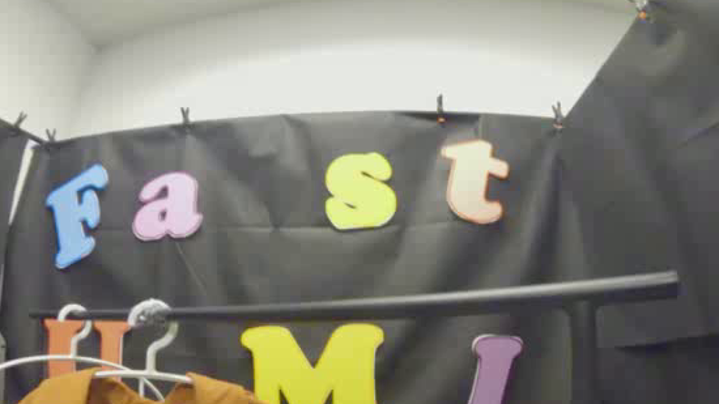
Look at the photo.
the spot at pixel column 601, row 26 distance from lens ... 77.9 inches
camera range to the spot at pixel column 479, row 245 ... 47.2 inches
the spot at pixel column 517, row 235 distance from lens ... 48.0 inches
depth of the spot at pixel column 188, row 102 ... 68.3 inches
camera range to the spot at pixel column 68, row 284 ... 40.4 inches
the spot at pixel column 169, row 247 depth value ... 43.6 inches
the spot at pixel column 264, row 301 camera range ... 41.5 inches
